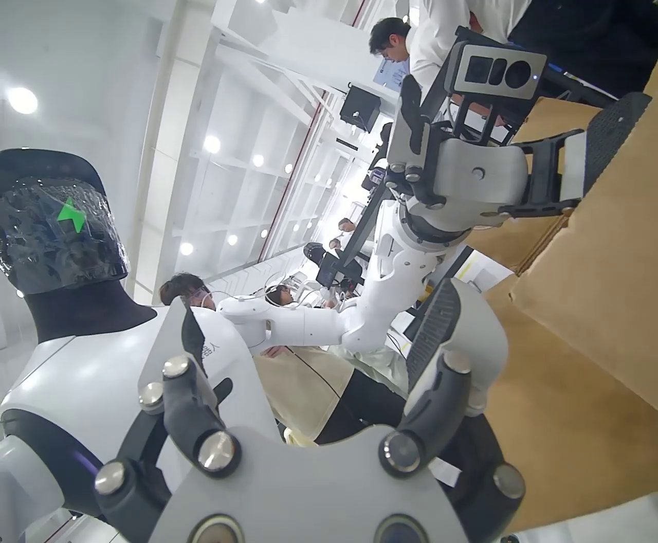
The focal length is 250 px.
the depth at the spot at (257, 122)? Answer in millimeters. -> About 4407 millimeters.
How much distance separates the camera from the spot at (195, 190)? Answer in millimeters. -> 4118 millimeters.
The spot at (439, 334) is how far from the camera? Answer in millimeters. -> 84 millimeters or so.
